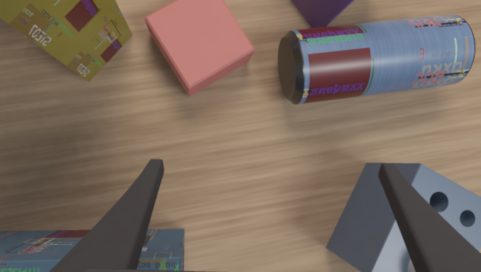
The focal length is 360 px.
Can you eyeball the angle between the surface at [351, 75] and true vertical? 57 deg
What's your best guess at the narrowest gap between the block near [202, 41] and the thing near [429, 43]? 2.2 centimeters
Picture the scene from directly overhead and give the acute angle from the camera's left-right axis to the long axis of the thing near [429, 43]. 8 deg
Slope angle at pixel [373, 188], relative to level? 90 deg
